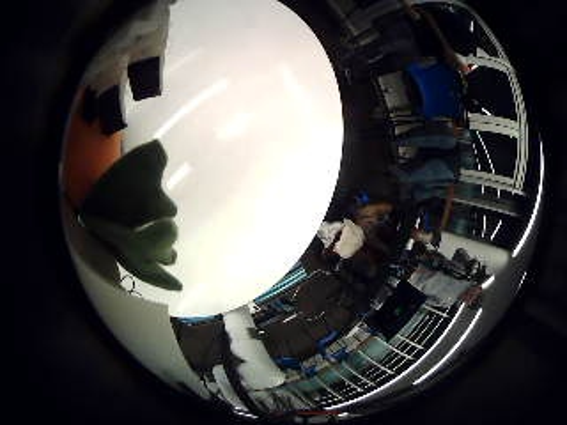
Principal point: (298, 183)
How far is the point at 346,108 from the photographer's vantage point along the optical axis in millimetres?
1363

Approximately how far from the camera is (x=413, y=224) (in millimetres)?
712

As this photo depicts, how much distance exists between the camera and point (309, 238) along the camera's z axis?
356 millimetres

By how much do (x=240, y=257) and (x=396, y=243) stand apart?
3.341ft

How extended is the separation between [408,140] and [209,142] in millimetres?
1362

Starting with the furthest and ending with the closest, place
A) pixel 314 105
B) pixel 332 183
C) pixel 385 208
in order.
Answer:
1. pixel 385 208
2. pixel 332 183
3. pixel 314 105

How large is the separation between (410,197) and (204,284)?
5.372ft

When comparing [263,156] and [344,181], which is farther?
[344,181]

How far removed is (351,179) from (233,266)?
1.487m

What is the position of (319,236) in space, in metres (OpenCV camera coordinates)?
(0.185, 0.531, 1.168)

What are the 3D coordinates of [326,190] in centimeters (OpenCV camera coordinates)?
(7.4, 3.0, 36.0)

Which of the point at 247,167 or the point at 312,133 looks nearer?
the point at 247,167

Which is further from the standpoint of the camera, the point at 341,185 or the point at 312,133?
the point at 341,185

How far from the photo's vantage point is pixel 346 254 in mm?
1166

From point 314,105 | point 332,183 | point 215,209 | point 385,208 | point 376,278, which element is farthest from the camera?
point 385,208

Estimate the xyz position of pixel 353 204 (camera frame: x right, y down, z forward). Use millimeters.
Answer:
(531, 248, 1246)

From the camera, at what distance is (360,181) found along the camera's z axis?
63.06 inches

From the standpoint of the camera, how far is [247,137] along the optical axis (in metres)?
0.246

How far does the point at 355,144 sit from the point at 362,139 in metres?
0.170

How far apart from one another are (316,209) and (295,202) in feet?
0.231

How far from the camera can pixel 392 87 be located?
1.545 metres

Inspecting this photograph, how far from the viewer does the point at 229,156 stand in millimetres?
236

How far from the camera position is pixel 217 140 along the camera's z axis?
8.67 inches
